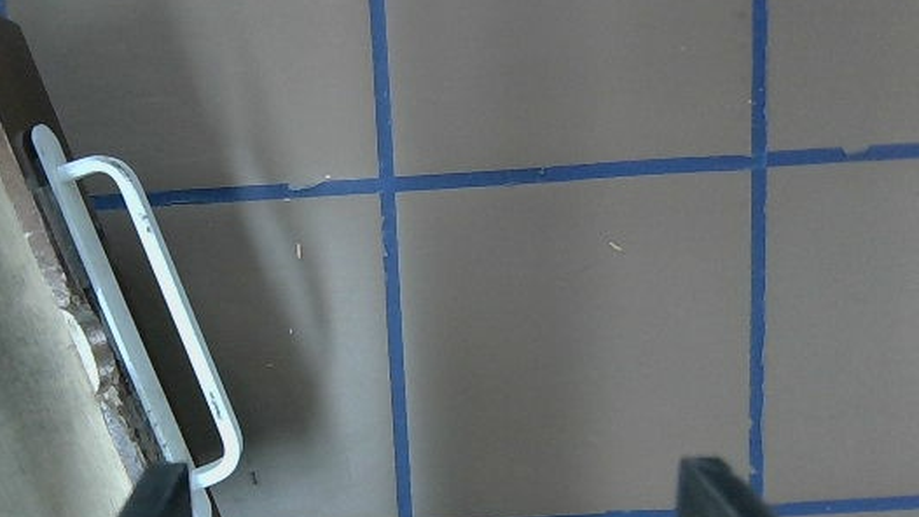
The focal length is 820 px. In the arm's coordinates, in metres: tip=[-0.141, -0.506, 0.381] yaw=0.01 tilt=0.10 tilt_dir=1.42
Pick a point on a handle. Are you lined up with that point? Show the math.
Handle: at (63, 173)
Where the gripper would land: (396, 279)
Gap right in the image ≈ -0.150 m
Gap up in the image ≈ 0.066 m
Image right, in the arm's axes = (cos(yaw), sin(yaw)) = (cos(0.01), sin(0.01)) = (1.000, 0.010)
Image up, in the arm's axes = (-sin(yaw), cos(yaw)) = (-0.010, 1.000)
Move = gap right * image right + gap up * image up = -0.150 * (1.000, 0.010) + 0.066 * (-0.010, 1.000) = (-0.151, 0.065) m
Goal = tip + move = (-0.141, -0.506) + (-0.151, 0.065) = (-0.292, -0.441) m
Distance to move = sqrt((-0.151)^2 + 0.065^2) = 0.164 m
Lined up (within 0.02 m)? 0.164 >= 0.02, so no
